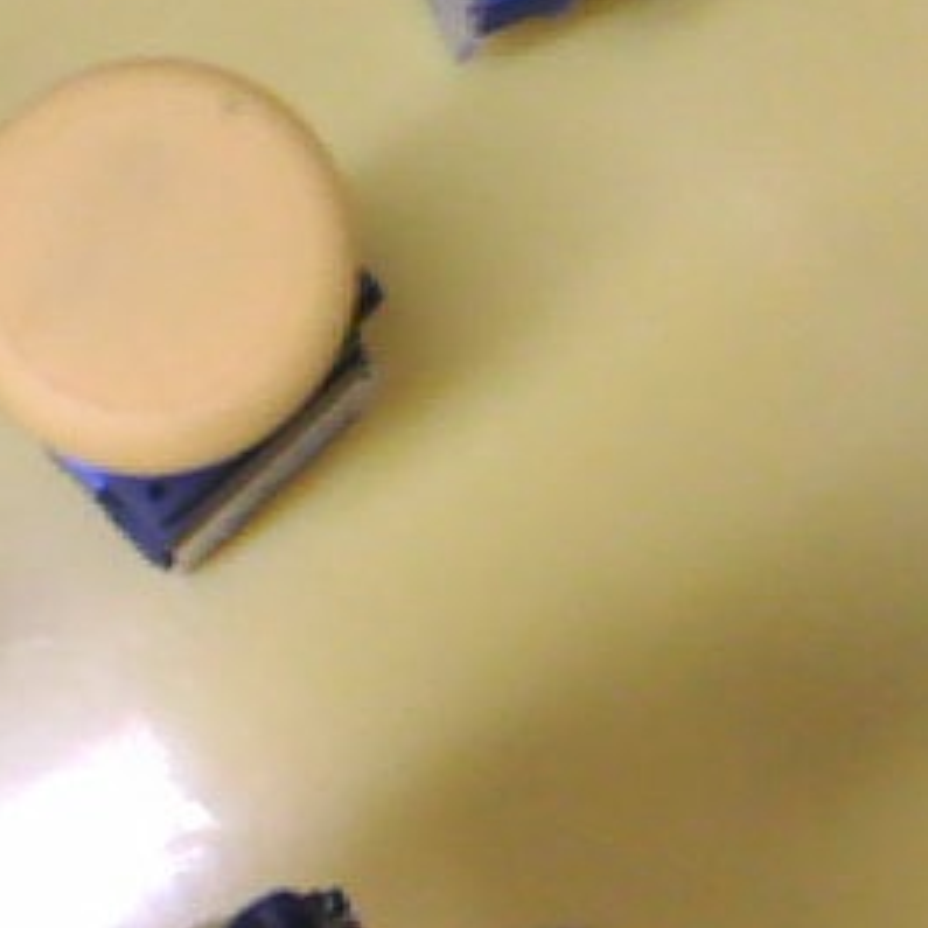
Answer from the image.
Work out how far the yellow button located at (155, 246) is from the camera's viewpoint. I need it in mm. 157 millimetres
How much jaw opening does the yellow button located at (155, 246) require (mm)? 38 millimetres
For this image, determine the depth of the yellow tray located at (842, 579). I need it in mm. 229 millimetres
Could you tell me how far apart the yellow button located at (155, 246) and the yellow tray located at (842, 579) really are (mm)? 116 millimetres
